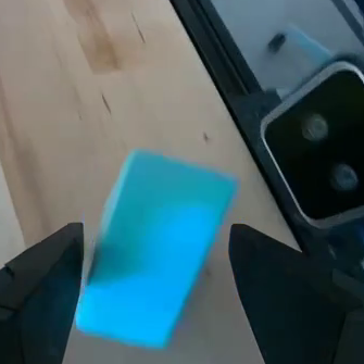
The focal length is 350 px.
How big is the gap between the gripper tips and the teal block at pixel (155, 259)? roughly 0.6 inches
